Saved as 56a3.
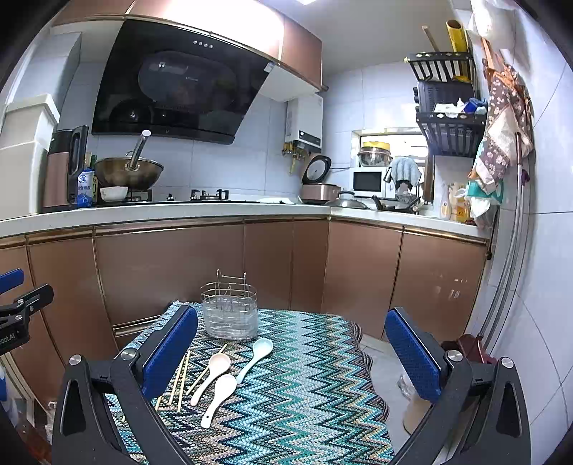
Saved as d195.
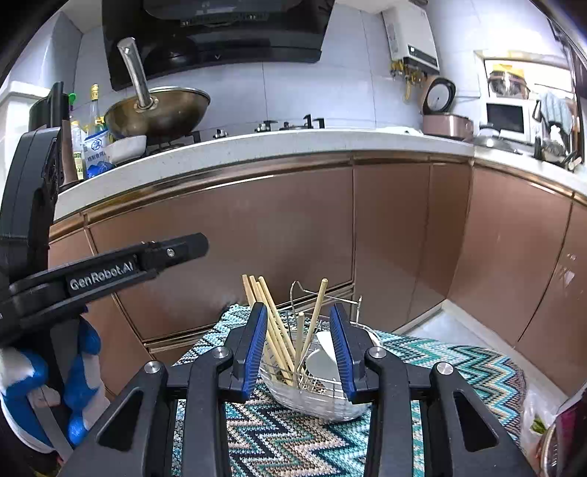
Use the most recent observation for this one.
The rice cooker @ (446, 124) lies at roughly 3.0 ft from the camera.
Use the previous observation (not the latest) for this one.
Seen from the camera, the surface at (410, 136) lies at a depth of 4.7 ft.
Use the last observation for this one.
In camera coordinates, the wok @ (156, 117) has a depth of 1.4 ft.
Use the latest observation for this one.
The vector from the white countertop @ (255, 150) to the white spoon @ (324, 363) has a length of 1.1 ft.
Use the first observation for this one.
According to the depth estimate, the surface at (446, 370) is 0.2 ft from the camera.
